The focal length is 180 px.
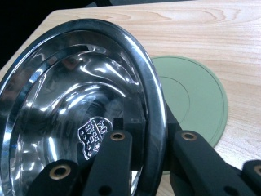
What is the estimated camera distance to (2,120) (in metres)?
0.132

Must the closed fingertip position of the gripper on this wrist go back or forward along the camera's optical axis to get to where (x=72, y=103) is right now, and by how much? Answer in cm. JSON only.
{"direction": "forward", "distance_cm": 3.3}

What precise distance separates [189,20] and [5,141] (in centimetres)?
28.4

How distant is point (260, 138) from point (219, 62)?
0.326 ft

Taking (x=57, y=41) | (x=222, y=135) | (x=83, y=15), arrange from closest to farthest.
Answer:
1. (x=57, y=41)
2. (x=222, y=135)
3. (x=83, y=15)

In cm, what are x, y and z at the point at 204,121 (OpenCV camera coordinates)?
(7.8, 2.5, 18.8)

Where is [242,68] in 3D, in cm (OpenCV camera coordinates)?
(13.0, -3.3, 20.6)

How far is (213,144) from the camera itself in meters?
0.173

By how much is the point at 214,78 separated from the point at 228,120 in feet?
0.170

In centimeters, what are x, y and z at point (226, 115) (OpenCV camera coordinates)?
(9.9, 1.8, 18.4)

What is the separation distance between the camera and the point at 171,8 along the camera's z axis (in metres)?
0.311

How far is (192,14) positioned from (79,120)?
0.829 ft

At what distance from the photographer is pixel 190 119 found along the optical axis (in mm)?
194

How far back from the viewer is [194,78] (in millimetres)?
218

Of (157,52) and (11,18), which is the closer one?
(157,52)

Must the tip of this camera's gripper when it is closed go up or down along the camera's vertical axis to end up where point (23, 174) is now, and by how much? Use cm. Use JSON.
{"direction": "down", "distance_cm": 4.9}

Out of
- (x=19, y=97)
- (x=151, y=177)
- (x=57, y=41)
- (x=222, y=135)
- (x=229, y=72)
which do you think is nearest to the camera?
(x=151, y=177)

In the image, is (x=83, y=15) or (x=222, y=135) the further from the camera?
(x=83, y=15)

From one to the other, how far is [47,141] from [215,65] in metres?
0.206

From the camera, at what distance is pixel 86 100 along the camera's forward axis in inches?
5.54

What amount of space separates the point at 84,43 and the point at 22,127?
3.37 inches

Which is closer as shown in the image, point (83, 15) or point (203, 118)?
point (203, 118)

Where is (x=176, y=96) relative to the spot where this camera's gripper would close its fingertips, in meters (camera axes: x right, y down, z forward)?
(0.049, -0.009, 0.102)

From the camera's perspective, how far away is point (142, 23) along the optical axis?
32.0cm

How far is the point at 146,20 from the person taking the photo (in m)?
0.320

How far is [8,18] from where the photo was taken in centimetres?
53.3

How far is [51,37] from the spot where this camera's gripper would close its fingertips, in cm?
7.7
